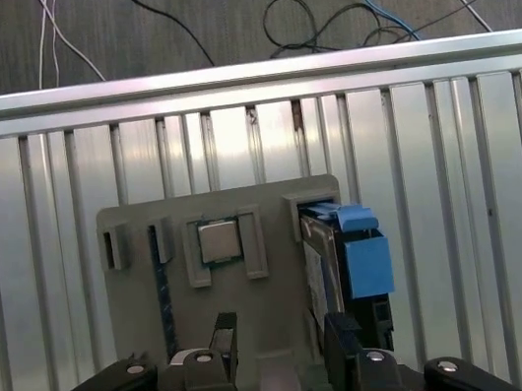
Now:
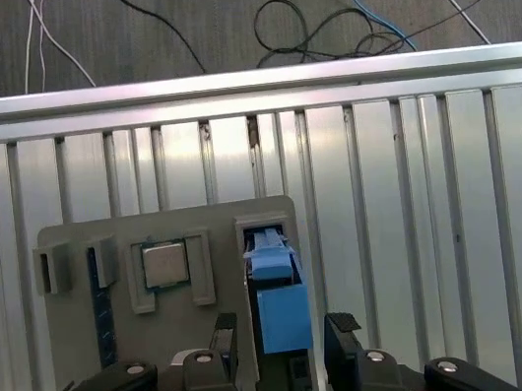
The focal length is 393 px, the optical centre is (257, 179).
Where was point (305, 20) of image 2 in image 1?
[314, 16]
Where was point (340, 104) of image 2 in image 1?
[378, 88]
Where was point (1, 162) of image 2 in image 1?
[59, 149]
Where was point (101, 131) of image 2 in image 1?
[154, 117]
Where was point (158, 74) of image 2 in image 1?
[169, 72]
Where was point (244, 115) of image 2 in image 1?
[289, 100]
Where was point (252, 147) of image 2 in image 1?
[296, 130]
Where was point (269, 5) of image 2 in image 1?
[277, 2]
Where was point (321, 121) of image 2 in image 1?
[361, 104]
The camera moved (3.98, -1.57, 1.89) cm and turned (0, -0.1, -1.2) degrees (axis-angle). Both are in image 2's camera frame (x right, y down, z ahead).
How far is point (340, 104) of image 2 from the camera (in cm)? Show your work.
Match in image 1: (378, 88)
Lens distortion: small
Without the rotation = (378, 88) rotated by (0, 0.1, 1.2) degrees = (381, 91)
Parallax in x = 381 - 340 = 41 px
Pixels from centre = 381 - 257 = 124 px
Depth = (focal length · move right - pixels from centre · move ahead) / parallax = (393 · 3.98 - 124 · 1.89) / 41 = (1564.14 - 234.36) / 41 = 1329.78 / 41 = 32.4 cm
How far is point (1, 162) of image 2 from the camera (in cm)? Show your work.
Match in image 1: (59, 149)
Lens distortion: small
Without the rotation = (59, 149) rotated by (0, 0.1, 1.2) degrees = (61, 145)
Parallax in x = 61 - 1 = 60 px
Pixels from centre = 61 - 257 = -196 px
Depth = (focal length · move right - pixels from centre · move ahead) / parallax = (393 · 3.98 - (-196) · 1.89) / 60 = (1564.14 - (-370.44)) / 60 = 1934.58 / 60 = 32.2 cm
